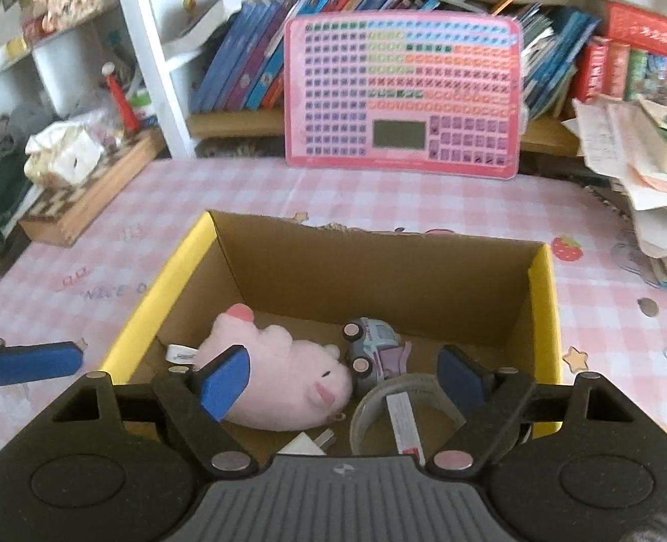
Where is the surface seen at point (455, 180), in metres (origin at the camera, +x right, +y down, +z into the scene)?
(0.157, -0.116, 0.458)

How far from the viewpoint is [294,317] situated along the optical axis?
0.336m

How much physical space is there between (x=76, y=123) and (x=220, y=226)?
19.28 inches

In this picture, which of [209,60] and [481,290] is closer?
[481,290]

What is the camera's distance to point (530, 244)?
0.208m

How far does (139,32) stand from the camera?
0.429m

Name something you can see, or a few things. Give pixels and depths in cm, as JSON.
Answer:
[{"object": "pink plush", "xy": [283, 380], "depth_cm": 23.2}, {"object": "box", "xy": [541, 289], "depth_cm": 19.2}]

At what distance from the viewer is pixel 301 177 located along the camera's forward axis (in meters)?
0.498

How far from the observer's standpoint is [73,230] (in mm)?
469

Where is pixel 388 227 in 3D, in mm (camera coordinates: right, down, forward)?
(60, -48, 409)

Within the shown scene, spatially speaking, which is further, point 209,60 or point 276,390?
point 209,60

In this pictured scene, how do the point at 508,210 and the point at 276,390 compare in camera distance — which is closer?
the point at 276,390

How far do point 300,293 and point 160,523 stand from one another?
264 mm

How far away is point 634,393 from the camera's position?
234 mm

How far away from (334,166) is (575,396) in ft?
1.537

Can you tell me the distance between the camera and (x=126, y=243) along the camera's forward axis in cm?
45.2

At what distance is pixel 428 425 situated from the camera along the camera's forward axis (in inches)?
9.38

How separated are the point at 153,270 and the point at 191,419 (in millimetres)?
386
